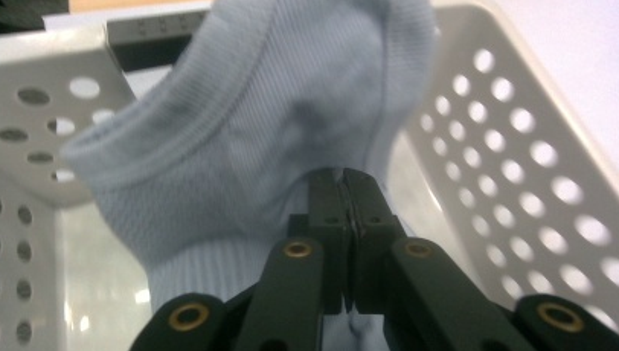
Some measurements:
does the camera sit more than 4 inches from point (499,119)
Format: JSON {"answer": true}
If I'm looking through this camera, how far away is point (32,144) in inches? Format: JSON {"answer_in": 4.7}
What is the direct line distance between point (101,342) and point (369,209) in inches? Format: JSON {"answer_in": 5.1}
